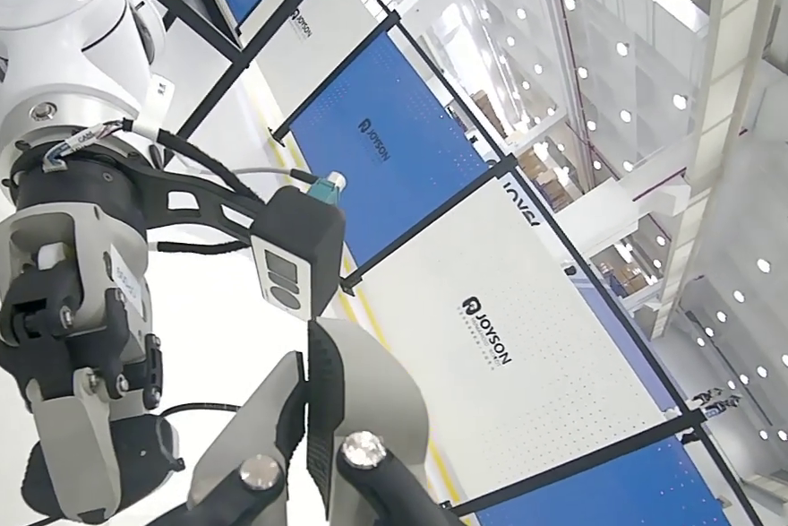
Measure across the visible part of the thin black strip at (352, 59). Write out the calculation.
Real size: about 66.8 cm
Edges: (275, 140), (397, 12)
Apparent size = sqrt((397 - 275)^2 + (140 - 12)^2) = 177 px
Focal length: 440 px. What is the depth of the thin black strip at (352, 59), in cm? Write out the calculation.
Distance = focal length * real size / apparent size = 440 * 66.8 / 177 = 166.1 cm
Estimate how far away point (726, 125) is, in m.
2.823
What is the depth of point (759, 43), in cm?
232.8
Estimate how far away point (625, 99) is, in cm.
353.2
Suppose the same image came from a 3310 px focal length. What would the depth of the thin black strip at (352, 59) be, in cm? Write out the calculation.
Distance = focal length * real size / apparent size = 3310 * 66.8 / 177 = 1249.2 cm
